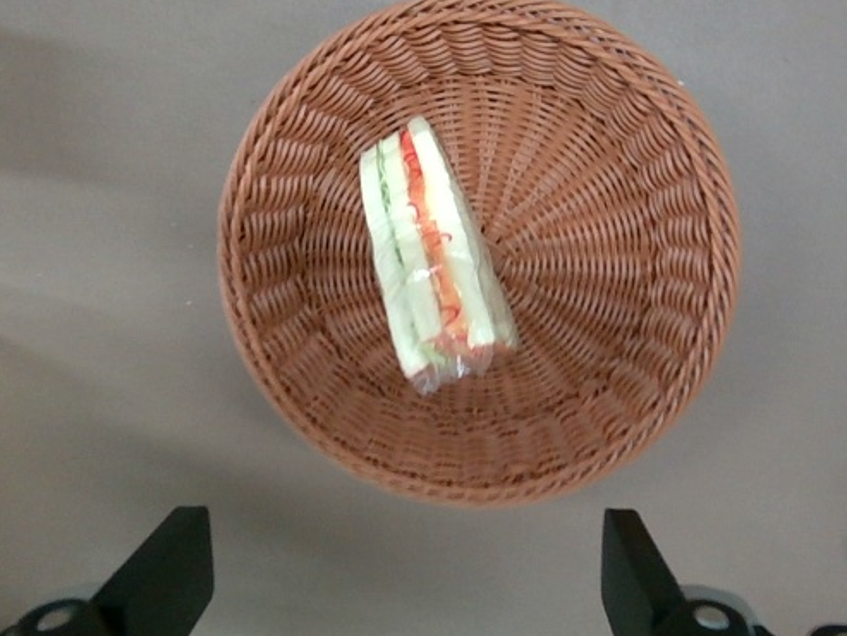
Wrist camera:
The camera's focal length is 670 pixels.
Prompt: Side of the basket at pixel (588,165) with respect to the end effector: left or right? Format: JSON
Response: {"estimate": "right"}

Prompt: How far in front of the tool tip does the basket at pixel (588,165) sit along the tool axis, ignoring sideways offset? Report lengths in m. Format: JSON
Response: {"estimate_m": 0.25}

